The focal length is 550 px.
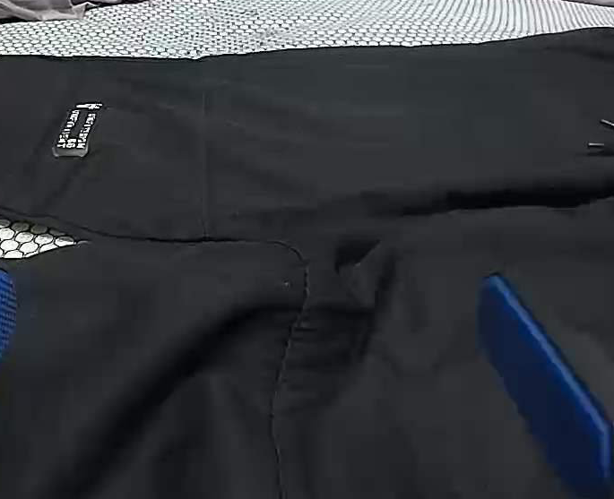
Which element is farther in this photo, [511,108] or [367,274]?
[511,108]

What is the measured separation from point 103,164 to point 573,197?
0.814ft

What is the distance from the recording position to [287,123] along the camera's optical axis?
321 millimetres

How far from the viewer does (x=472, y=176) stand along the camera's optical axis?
0.923 ft

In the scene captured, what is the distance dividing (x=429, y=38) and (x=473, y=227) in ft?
1.061

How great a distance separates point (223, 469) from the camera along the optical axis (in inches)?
5.55

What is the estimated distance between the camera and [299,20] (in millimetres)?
502

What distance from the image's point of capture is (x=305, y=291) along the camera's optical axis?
0.176 m

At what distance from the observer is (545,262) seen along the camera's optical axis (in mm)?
208

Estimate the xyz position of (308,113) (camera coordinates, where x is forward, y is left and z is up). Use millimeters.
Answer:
(331, -2, 84)

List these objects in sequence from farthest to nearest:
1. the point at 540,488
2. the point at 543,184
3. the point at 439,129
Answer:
1. the point at 439,129
2. the point at 543,184
3. the point at 540,488

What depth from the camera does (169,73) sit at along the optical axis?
1.216 ft

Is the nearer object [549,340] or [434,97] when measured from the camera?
[549,340]

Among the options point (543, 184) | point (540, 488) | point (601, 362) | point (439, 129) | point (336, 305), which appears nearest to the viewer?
point (601, 362)

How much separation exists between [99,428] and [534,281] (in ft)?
0.526

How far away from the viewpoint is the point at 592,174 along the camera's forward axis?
260 mm

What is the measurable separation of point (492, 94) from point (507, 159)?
0.285ft

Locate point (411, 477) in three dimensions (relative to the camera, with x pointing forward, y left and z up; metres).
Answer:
(0.147, -0.031, -0.067)

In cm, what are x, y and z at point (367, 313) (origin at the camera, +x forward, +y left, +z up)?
(18.7, -2.1, -2.2)

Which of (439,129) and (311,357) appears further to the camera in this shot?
(439,129)

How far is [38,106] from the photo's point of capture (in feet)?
1.038

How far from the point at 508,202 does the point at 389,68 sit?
170mm

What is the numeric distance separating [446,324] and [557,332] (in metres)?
0.097
